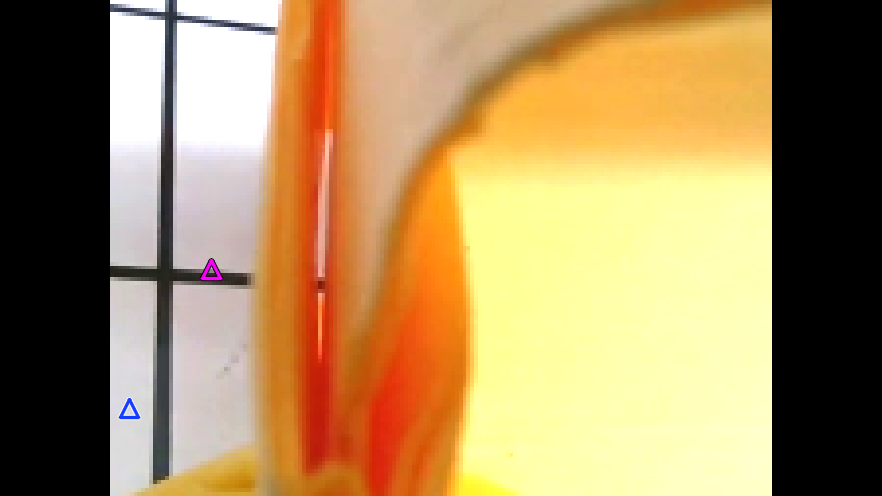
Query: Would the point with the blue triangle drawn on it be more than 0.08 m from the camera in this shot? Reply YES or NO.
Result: YES
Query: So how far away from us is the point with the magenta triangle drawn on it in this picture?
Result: 0.202 m
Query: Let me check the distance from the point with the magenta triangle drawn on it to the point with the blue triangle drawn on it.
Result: 0.043 m
